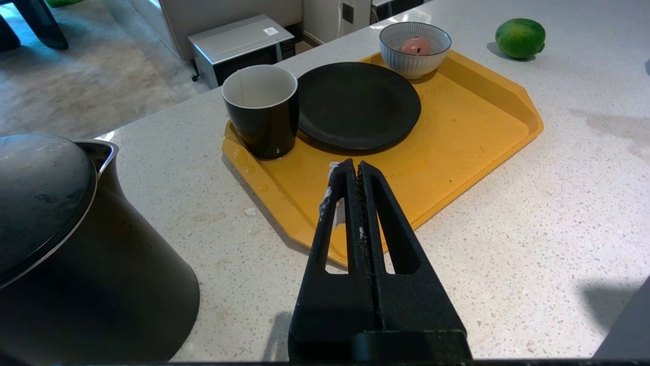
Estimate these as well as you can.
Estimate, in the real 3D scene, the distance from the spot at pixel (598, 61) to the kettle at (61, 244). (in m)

0.827

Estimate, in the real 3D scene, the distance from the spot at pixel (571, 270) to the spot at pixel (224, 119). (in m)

0.491

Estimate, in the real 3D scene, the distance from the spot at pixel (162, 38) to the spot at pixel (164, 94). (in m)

0.390

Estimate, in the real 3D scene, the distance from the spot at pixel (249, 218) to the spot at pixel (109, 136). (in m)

0.272

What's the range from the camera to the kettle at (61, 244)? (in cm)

17.8

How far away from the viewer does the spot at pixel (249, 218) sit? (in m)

0.398

